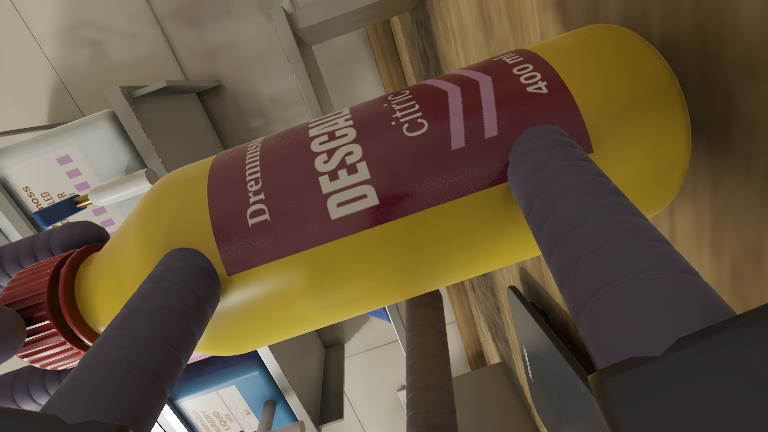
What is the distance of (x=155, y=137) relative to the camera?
43.2 centimetres

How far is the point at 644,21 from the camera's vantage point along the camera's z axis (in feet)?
0.362

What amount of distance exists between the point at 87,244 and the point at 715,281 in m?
0.213

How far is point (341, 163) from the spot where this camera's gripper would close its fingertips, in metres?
0.056

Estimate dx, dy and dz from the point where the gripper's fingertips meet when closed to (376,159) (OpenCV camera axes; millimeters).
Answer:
(-6, -6, -55)

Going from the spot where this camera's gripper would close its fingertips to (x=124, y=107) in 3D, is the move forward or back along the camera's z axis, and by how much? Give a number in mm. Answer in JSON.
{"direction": "forward", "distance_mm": 263}

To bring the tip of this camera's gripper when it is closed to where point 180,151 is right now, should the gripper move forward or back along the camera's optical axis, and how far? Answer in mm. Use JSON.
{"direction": "forward", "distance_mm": 337}

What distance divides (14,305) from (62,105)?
25.99 inches

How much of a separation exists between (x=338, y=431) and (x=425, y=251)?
96.7 centimetres

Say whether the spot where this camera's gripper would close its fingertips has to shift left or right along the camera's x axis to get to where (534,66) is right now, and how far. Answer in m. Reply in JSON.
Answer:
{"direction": "right", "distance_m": 0.034}

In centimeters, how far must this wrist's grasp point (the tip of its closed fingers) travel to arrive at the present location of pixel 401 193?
5.7

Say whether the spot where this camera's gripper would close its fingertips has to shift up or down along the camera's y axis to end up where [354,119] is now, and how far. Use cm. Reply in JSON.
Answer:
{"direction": "up", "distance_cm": 1.8}

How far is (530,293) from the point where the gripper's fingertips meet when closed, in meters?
0.232

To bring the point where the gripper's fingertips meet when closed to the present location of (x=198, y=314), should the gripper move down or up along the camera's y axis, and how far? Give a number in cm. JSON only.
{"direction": "down", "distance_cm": 2.8}

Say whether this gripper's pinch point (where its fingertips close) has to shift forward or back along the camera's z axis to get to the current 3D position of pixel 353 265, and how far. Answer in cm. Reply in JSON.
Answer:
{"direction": "back", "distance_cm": 5.3}

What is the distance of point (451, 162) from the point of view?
8.4 centimetres

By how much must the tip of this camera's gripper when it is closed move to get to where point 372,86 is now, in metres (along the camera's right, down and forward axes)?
(-0.024, -0.214, 0.469)

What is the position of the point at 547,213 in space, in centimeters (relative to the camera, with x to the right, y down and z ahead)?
(2.9, 0.0, 6.3)

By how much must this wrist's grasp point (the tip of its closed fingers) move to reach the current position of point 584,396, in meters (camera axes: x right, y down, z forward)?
(0.119, 0.118, 0.079)

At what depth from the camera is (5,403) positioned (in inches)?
4.87
